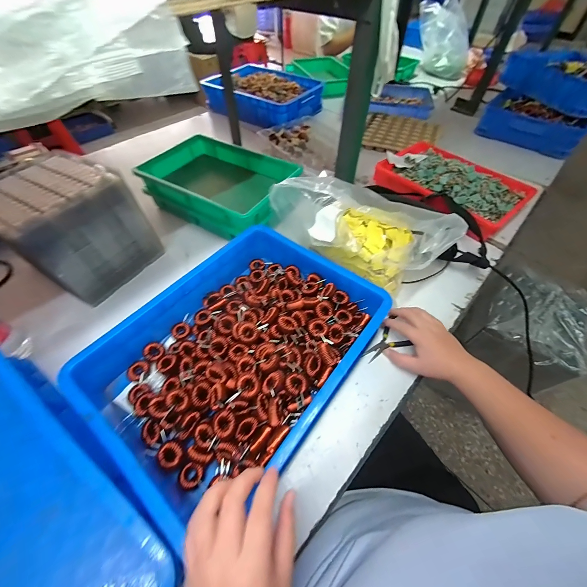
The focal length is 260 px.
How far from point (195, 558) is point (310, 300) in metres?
0.351

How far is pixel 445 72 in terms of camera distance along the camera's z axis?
1.747m

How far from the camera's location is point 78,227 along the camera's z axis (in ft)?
1.534

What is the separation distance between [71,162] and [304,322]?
597 millimetres

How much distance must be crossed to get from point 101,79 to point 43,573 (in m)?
0.568

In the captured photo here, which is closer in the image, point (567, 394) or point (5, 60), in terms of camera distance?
point (5, 60)

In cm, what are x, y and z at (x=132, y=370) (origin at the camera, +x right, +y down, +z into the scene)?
(-27.3, 13.1, 44.1)

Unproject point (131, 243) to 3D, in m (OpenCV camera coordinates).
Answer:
(-0.349, -0.107, 0.558)

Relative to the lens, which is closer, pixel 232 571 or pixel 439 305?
pixel 232 571

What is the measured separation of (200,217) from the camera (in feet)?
2.148

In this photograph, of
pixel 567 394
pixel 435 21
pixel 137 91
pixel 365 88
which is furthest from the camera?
pixel 435 21

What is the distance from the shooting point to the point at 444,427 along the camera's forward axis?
44.90 inches

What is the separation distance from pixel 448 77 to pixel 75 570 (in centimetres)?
268.0

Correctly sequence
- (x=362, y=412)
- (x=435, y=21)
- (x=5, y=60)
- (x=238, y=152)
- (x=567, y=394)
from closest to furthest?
(x=5, y=60) → (x=362, y=412) → (x=238, y=152) → (x=567, y=394) → (x=435, y=21)

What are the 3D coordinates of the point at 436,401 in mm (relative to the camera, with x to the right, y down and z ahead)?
(647, 491, 1177)

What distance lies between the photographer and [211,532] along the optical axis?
0.229 meters

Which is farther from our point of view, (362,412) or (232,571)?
(362,412)

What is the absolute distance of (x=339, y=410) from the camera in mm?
439

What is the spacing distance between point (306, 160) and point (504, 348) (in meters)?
0.855

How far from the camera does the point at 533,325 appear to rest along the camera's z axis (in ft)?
2.602

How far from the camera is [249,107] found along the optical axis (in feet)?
3.590

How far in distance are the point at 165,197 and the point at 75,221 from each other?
0.858ft

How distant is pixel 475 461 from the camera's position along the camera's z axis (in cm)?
107.9
